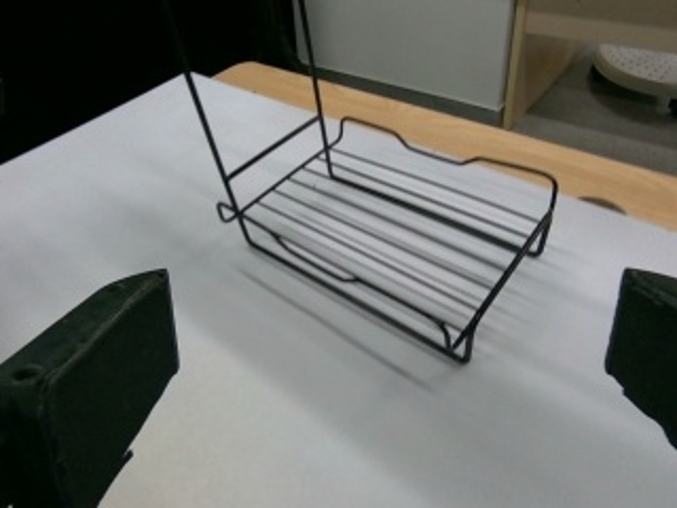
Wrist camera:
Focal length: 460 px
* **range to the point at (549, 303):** 29.8cm
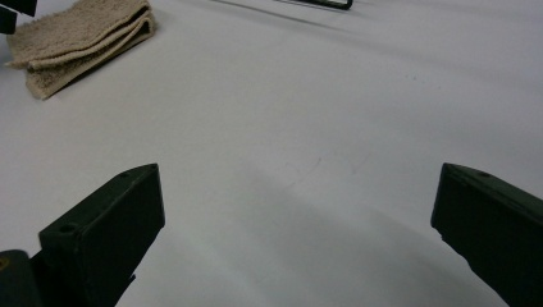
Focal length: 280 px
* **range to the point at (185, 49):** 24.3cm
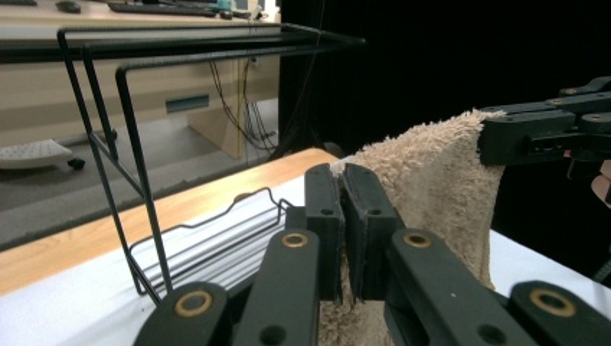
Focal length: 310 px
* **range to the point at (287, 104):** 156.3cm
